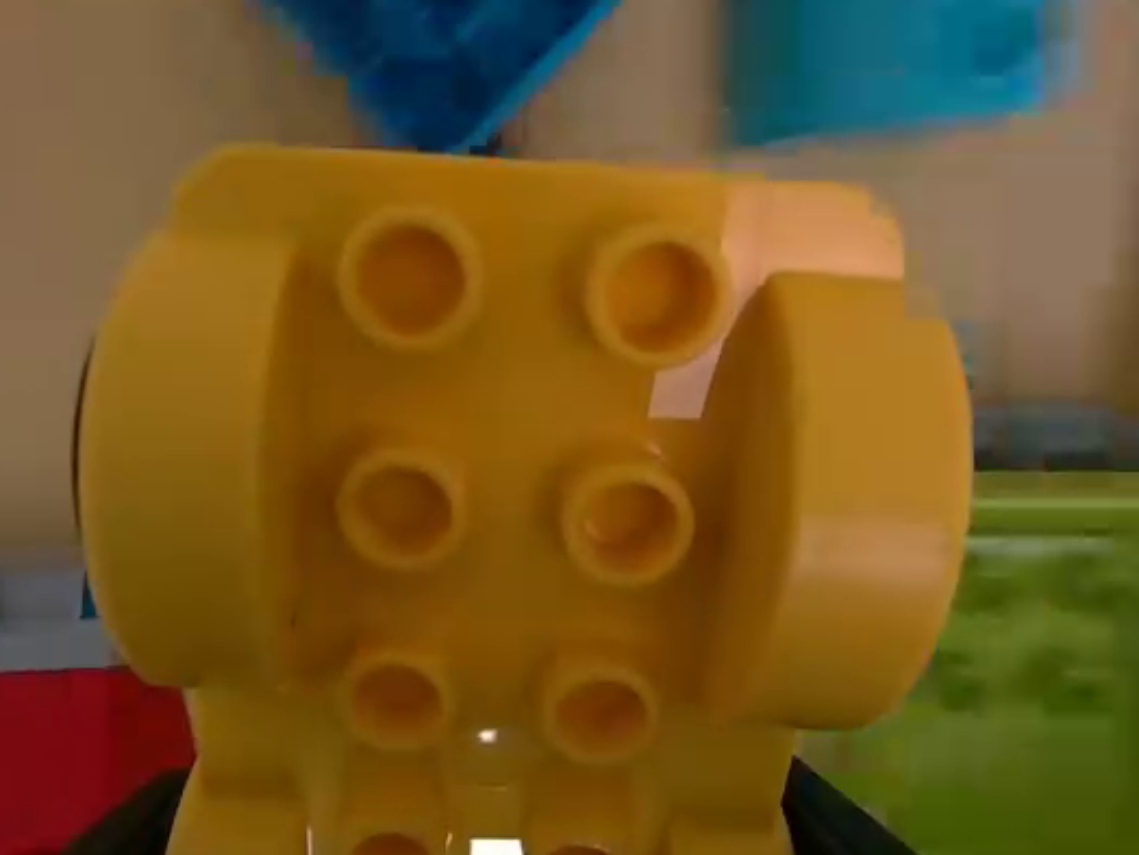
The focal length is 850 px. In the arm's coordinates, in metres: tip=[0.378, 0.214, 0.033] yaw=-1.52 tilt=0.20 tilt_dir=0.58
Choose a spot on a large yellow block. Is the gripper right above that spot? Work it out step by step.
Large yellow block: at (516, 410)
Going straight down, the gripper lands at: (475, 810)
Gap right in the image ≈ 0.005 m
Gap up in the image ≈ 0.049 m
Image right, in the arm's axes = (cos(yaw), sin(yaw)) = (cos(-1.52), sin(-1.52)) = (0.051, -0.999)
Image up, in the arm's axes = (-sin(yaw), cos(yaw)) = (0.999, 0.051)
Move = gap right × image right + gap up × image up = 0.005 × (0.051, -0.999) + 0.049 × (0.999, 0.051) = (0.049, -0.002) m
New position = tip + move = (0.378, 0.214) + (0.049, -0.002) = (0.427, 0.212) m
Length of the move = √(0.049² + (-0.002)²) = 0.049 m
Lined up (within 0.02 m)? 0.049 ≥ 0.02, so no
